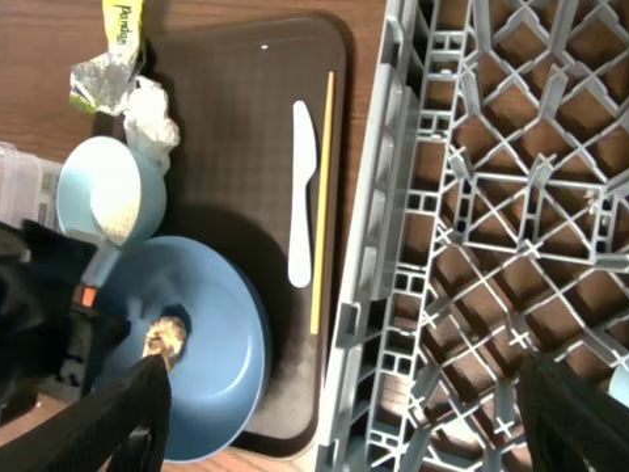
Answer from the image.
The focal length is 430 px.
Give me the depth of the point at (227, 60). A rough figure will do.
about 0.44m
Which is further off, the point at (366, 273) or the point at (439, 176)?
the point at (439, 176)
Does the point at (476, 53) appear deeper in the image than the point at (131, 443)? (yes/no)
yes
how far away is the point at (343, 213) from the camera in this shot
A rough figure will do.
about 0.38m
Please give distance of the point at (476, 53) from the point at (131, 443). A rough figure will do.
about 0.35m
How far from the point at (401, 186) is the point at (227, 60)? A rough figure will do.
about 0.24m
